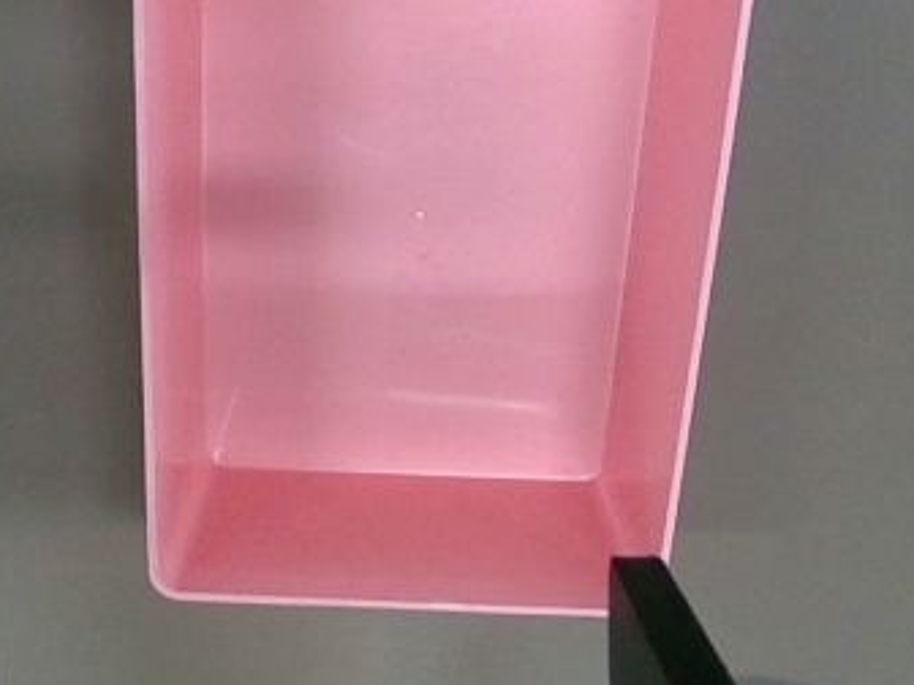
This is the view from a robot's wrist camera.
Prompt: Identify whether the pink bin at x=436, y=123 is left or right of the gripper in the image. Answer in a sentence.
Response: To bring the tool in line with the pink bin at x=436, y=123, nudge it right.

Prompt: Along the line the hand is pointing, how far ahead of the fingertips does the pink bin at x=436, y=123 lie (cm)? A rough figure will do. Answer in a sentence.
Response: In the pointing direction, the distance still to close between the jaws and the pink bin at x=436, y=123 is 37 centimeters.

